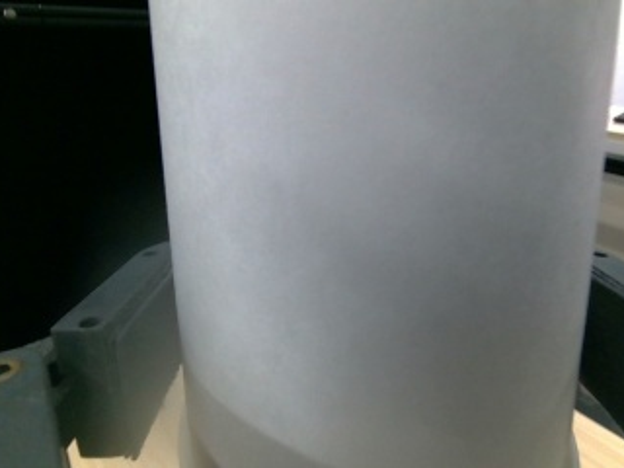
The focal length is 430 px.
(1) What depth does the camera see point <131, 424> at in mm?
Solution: approx. 71 millimetres
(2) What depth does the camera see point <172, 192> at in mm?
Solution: approx. 66 millimetres
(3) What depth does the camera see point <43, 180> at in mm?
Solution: approx. 1067 millimetres
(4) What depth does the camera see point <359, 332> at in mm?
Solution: approx. 54 millimetres
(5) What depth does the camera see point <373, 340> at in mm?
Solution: approx. 54 millimetres
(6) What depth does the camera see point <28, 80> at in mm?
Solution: approx. 981 millimetres
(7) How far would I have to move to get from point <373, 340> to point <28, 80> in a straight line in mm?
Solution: approx. 1189 millimetres
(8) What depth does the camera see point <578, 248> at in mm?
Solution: approx. 59 millimetres
